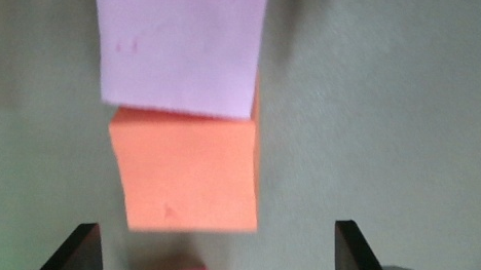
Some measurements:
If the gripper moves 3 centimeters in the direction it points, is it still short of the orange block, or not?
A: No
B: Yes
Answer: A
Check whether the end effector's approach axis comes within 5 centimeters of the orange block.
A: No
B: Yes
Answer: B
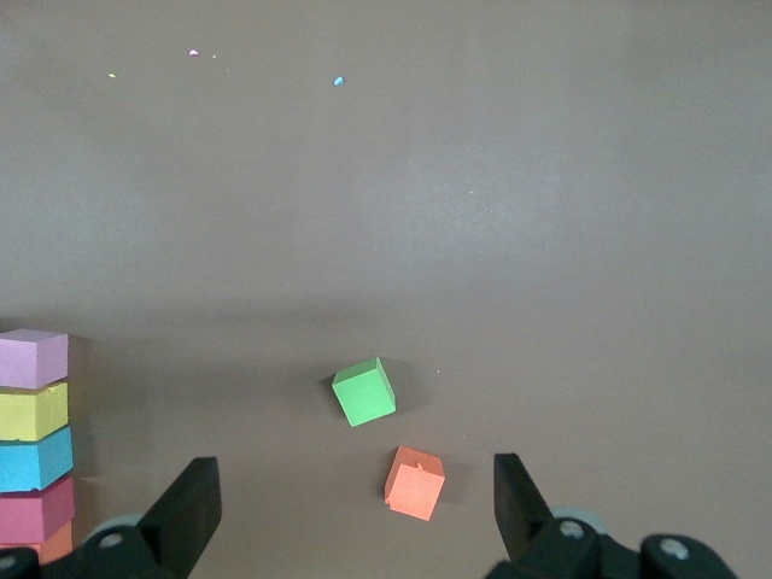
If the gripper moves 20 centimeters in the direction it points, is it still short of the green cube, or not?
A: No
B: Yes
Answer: B
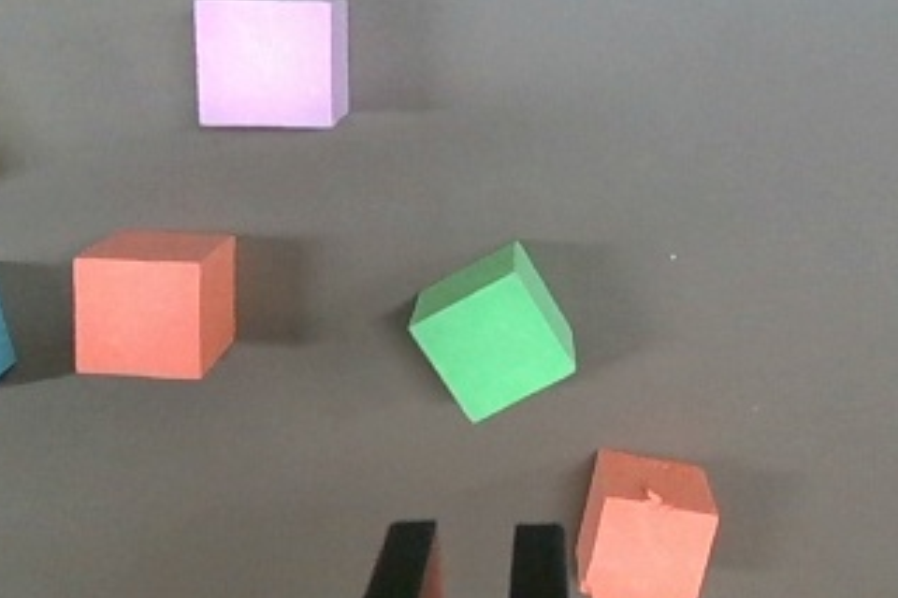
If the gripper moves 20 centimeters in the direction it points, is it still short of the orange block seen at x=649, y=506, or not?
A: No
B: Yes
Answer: B
